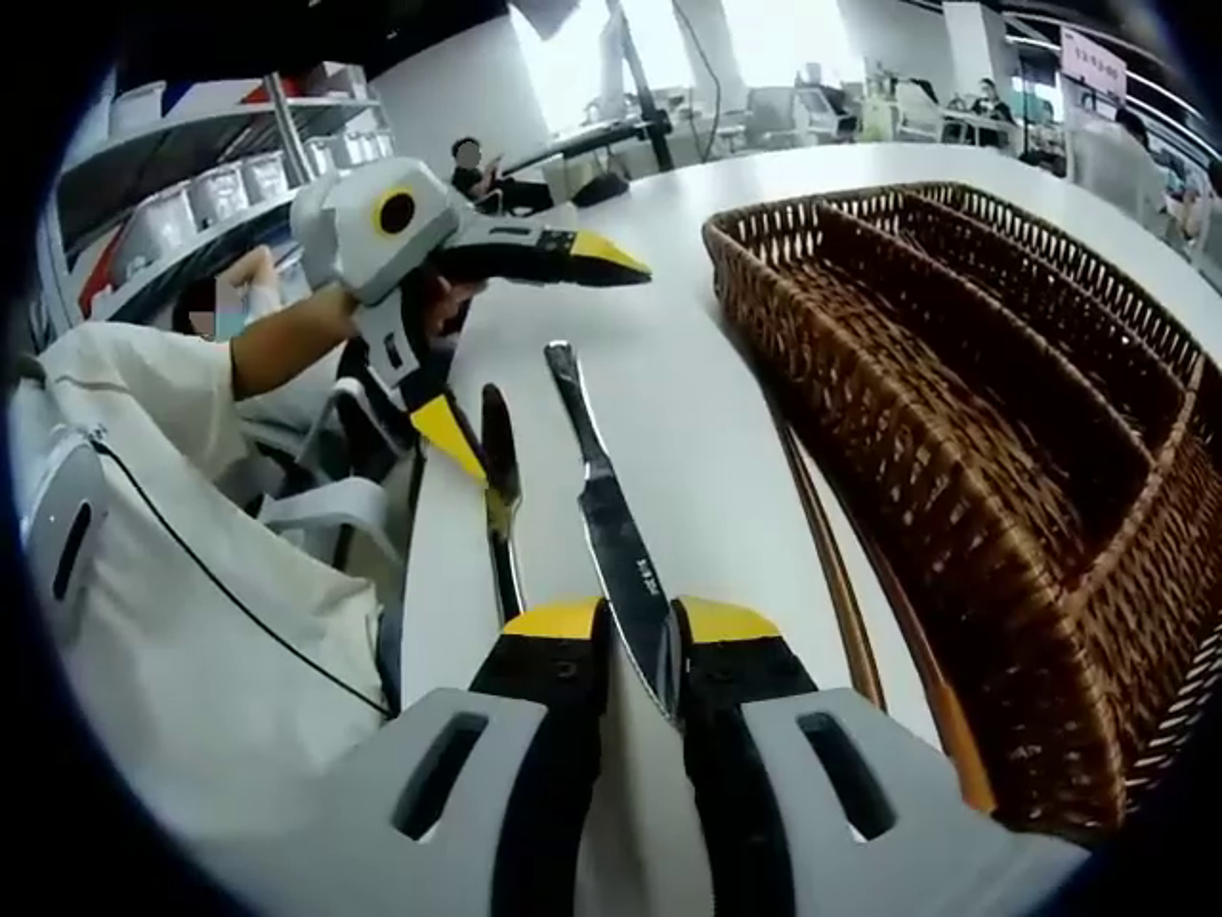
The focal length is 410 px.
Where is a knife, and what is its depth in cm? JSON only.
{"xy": [642, 616], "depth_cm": 12.1}
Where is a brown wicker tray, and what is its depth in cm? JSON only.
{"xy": [936, 348], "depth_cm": 15.4}
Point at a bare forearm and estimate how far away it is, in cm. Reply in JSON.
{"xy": [302, 335], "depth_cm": 22.7}
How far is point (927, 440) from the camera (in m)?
0.083
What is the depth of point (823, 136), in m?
2.774
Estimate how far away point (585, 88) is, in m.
2.995
